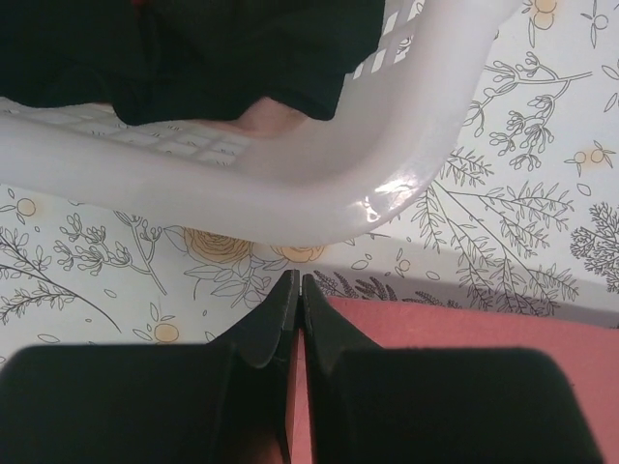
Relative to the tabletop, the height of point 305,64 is 7.0 cm.
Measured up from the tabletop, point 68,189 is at 10.5 cm.
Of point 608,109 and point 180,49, point 180,49 is higher.
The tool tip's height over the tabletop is 4.7 cm.
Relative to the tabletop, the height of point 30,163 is 10.6 cm.
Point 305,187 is 10.3 cm above the tabletop.
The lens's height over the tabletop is 19.1 cm.
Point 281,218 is 10.5 cm above the tabletop.
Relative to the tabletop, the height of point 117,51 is 9.0 cm.
